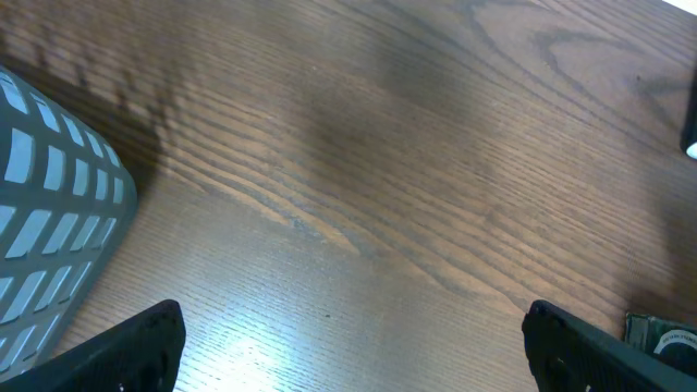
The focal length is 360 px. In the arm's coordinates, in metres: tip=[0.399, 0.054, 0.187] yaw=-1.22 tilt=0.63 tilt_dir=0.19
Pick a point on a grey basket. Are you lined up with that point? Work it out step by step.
Grey basket: pixel (69, 205)
Going straight down, the gripper lands at: (320, 277)
Error right in the image ≈ -0.137 m
Error up in the image ≈ 0.042 m
Image right, in the arm's axes = (cos(yaw), sin(yaw)) = (cos(-1.22), sin(-1.22)) = (0.344, -0.939)
Image up, in the arm's axes = (-sin(yaw), cos(yaw)) = (0.939, 0.344)
Move = error right × image right + error up × image up = -0.137 × (0.344, -0.939) + 0.042 × (0.939, 0.344) = (-0.008, 0.143) m
Target = tip + move = (0.399, 0.054) + (-0.008, 0.143) = (0.391, 0.197) m
Distance to move = √((-0.008)² + 0.143²) = 0.143 m
Lined up (within 0.02 m)? 0.143 ≥ 0.02, so no
